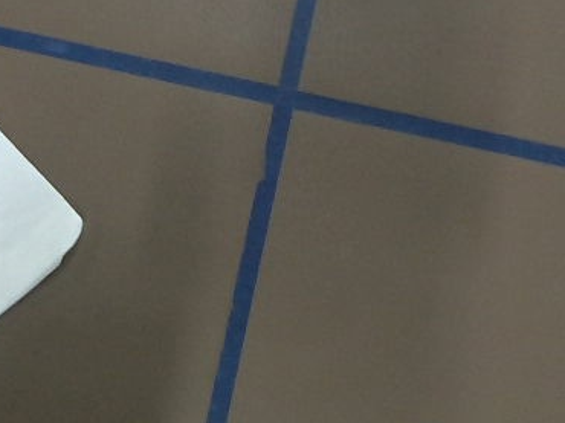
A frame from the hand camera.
the spot at x=429, y=209 depth value = 36.7 centimetres.
the spot at x=417, y=66 depth from viewpoint = 37.7 centimetres.
the spot at x=422, y=385 distance from viewpoint = 35.5 centimetres.
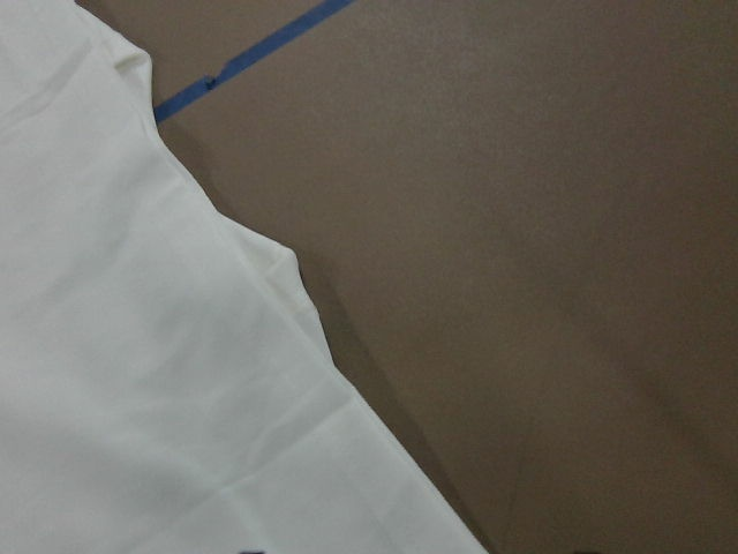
the spot at x=627, y=204 depth value = 20.2 centimetres.
the spot at x=122, y=293 depth from viewpoint = 23.8 centimetres.
the spot at x=441, y=372 distance from viewpoint = 20.1 centimetres.
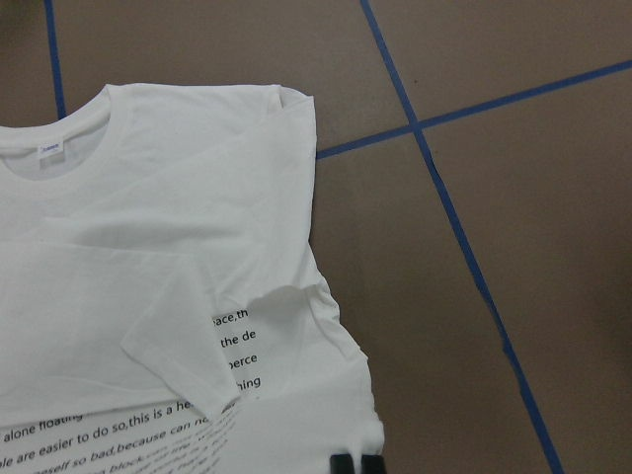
the spot at x=437, y=434 depth value = 41.8 centimetres.
the spot at x=530, y=30 depth from viewpoint = 55.7 centimetres.
the spot at x=39, y=52 distance from viewpoint = 58.3 centimetres.
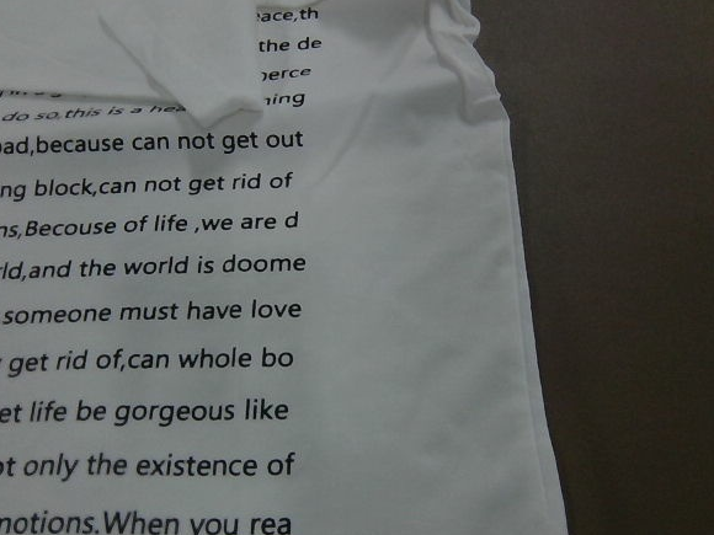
the spot at x=305, y=46 depth value = 31.4 centimetres.
the spot at x=698, y=111 depth from viewpoint = 28.3 centimetres.
the spot at x=238, y=57 distance from viewpoint = 30.4 centimetres.
